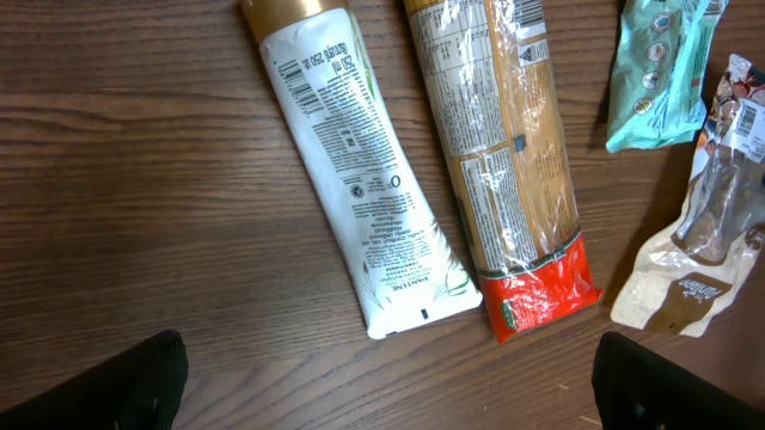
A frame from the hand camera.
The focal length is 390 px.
<question>Operator question: is the teal packet seen at (658,109) on the right of the gripper?</question>
<answer>Yes</answer>
<question>In the wrist-mounted camera's picture, how far above or below the tool's aim does the teal packet seen at (658,109) appear?</question>
<answer>0.022 m up</answer>
<question>How far is it, along the gripper's heading, from the fingertips to the teal packet seen at (658,109)?</question>
<answer>Roughly 0.202 m</answer>
